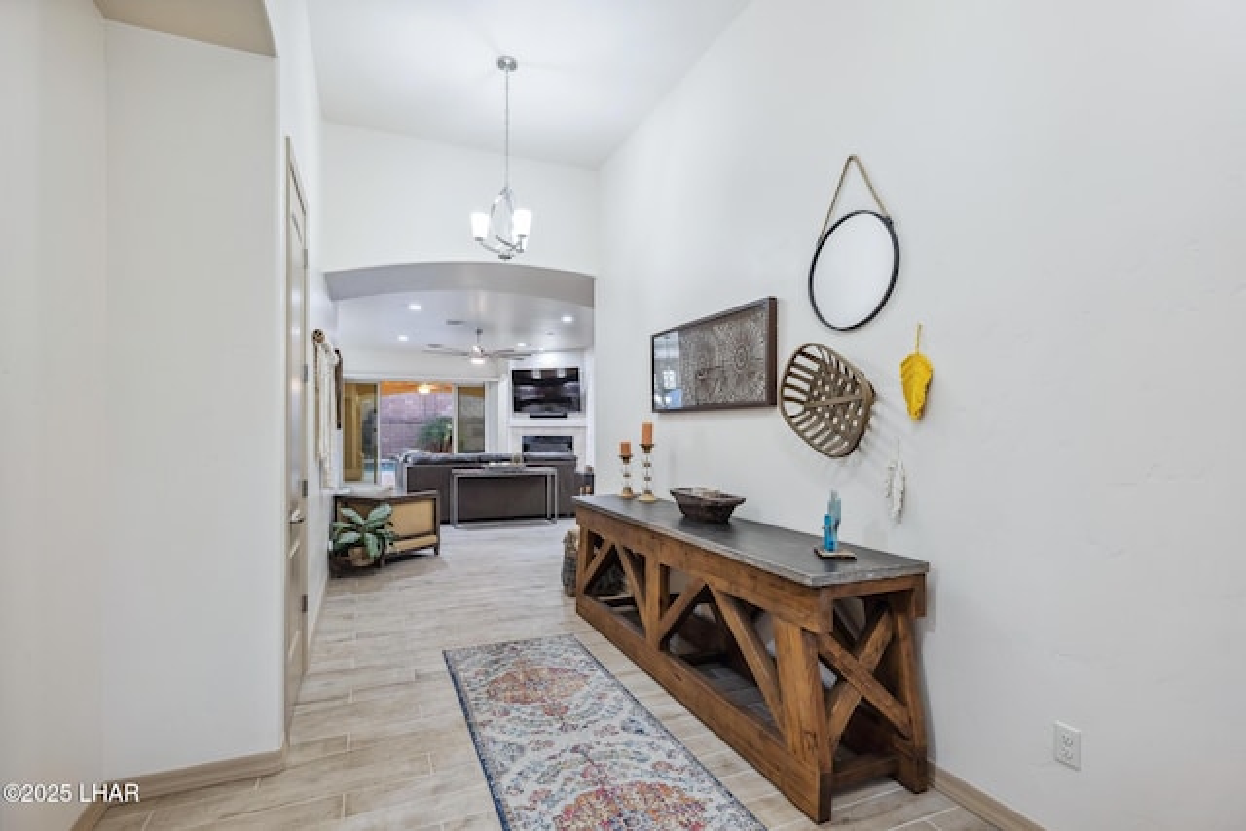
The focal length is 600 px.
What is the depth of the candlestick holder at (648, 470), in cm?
391.4
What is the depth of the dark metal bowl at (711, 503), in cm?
296.9
